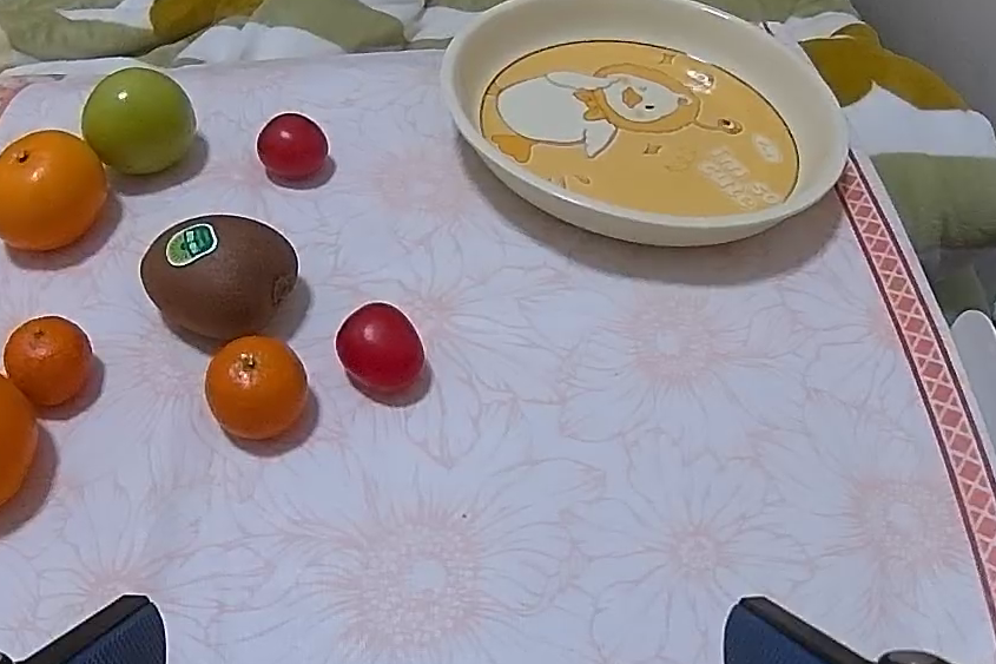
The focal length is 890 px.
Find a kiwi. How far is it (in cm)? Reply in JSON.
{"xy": [219, 275], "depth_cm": 32.2}
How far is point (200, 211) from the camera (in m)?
0.396
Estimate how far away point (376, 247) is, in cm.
38.2
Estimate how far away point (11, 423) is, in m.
0.291
